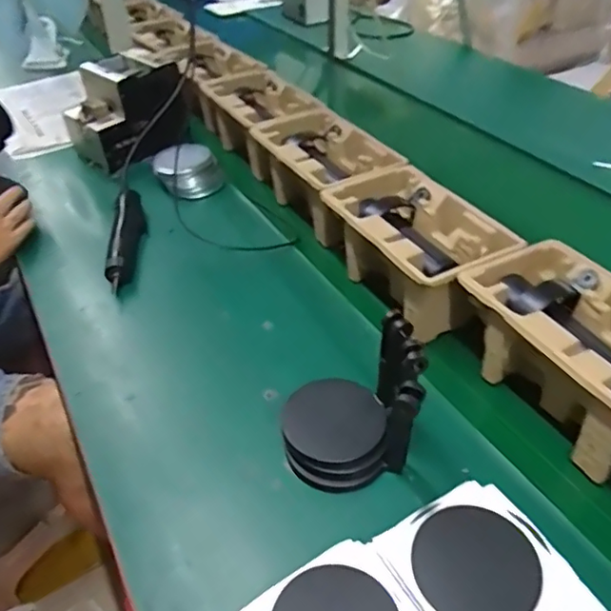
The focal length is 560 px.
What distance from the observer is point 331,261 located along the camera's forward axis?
2.749ft

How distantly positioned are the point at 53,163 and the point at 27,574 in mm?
826

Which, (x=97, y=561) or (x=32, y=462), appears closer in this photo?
(x=32, y=462)

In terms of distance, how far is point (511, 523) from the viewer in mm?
458

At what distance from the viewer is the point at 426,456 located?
1.738 ft

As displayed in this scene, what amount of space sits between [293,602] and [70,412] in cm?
33.6

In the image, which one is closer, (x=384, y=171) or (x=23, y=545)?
(x=384, y=171)

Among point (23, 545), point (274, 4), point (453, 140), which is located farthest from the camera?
point (274, 4)

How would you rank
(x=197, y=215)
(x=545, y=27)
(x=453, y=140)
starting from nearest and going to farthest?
(x=197, y=215), (x=453, y=140), (x=545, y=27)

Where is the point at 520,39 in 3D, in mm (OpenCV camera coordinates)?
(655, -812, 1708)

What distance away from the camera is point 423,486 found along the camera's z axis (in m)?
0.520

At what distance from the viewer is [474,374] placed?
0.657 m

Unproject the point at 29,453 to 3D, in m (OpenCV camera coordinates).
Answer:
(-0.341, 0.183, 0.693)

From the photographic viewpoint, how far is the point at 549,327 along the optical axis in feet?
1.703

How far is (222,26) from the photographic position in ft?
6.109

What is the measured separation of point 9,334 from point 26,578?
54.3cm

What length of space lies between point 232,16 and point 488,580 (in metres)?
1.837

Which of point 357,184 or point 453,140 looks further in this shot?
point 453,140

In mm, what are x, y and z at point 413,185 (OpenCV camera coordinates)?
(142, -159, 738)

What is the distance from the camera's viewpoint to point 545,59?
2340mm

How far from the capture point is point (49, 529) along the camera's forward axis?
1136 mm

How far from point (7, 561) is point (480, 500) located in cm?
103.0

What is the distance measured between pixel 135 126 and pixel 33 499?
33.54 inches
